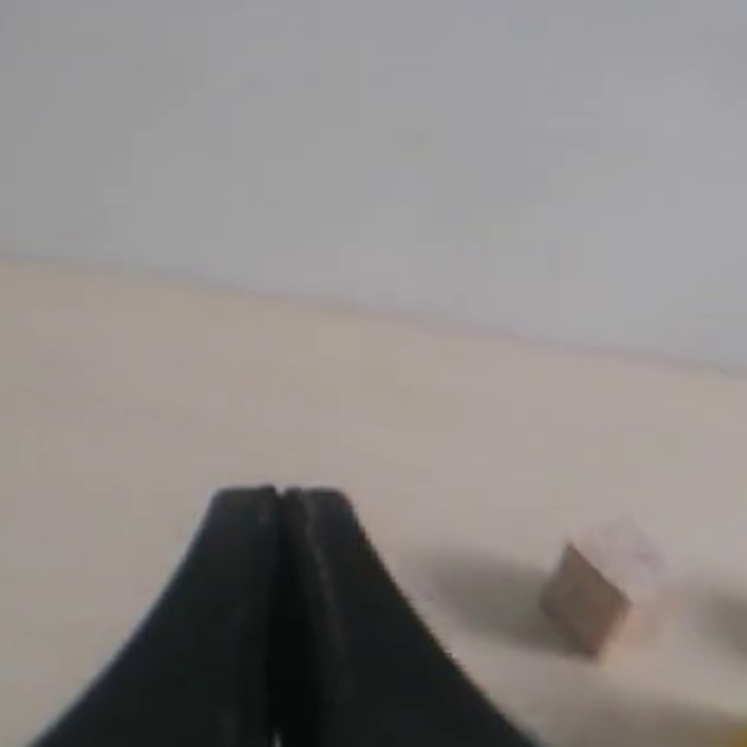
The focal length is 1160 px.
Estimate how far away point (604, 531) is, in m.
0.512
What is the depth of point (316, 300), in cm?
70.5
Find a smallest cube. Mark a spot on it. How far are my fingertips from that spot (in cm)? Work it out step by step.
Where the fingertips would meet: at (295, 574), depth: about 12.0 cm
Smallest cube: at (609, 587), depth: about 49.5 cm
Forward = object depth - fingertip depth = 49.5 - 12.0 = 37.5 cm
Right of the fingertips: about 13.8 cm
Down from the fingertips: about 10.5 cm
Straight-line distance = sqrt(forward^2 + right^2 + down^2) = sqrt(37.5^2 + 13.8^2 + 10.5^2) = 41.3 cm
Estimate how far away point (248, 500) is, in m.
0.112
